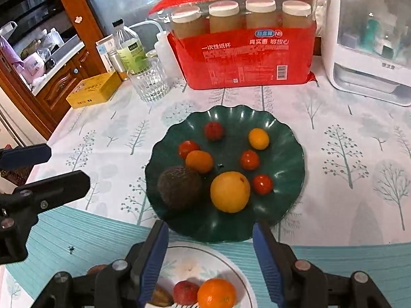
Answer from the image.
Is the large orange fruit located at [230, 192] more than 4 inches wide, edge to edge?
No.
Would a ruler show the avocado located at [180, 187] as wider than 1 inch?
Yes.
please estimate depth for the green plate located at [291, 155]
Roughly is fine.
I'd say 12 inches.
